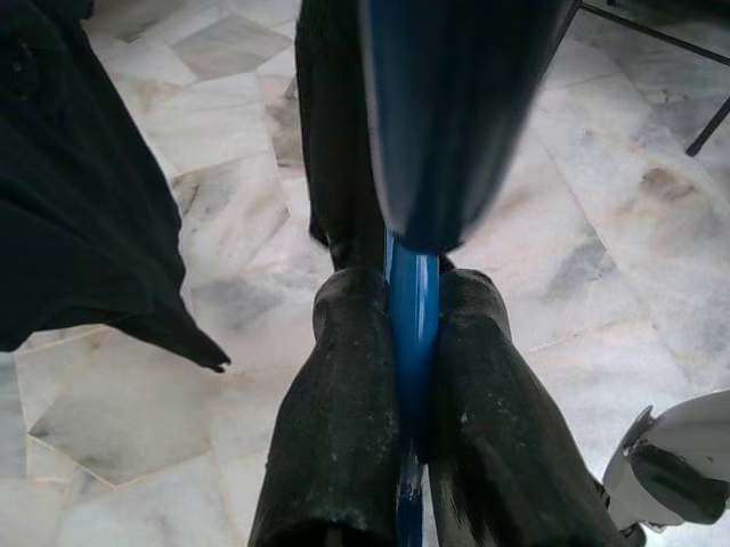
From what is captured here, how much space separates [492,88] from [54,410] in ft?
3.123

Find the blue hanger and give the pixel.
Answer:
(412, 302)

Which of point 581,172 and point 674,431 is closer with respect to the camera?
point 674,431

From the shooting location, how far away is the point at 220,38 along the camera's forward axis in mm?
1164

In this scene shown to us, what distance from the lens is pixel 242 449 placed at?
76.9cm

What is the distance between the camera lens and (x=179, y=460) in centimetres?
75.8

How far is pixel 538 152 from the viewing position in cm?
104.7

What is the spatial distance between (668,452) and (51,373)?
3.059 feet

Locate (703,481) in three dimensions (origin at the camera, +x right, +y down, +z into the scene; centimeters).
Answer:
(26.6, 16.0, 35.8)

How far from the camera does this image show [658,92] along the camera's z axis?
1.109 m

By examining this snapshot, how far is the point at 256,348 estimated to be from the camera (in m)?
0.845

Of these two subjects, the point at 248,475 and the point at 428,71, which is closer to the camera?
the point at 428,71

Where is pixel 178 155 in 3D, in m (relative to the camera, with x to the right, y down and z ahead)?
(-0.424, -0.279, 1.018)

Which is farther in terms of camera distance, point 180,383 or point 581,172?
point 581,172

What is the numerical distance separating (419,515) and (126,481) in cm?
83.3

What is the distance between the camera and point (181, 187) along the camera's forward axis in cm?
98.6

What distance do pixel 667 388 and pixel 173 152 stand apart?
1105 millimetres

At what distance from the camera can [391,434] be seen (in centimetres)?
5.8
